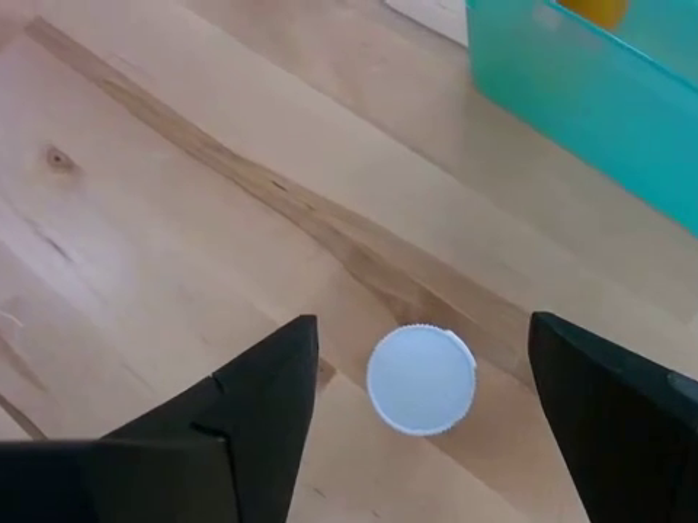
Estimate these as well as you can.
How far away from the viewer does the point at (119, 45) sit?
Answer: 22.6 cm
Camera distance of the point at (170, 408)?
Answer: 6.8 cm
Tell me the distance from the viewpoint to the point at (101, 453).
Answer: 3.9 cm
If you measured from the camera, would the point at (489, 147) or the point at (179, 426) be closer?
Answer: the point at (179, 426)
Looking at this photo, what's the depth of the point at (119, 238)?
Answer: 20.0 cm
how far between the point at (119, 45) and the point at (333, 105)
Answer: 10.7 cm
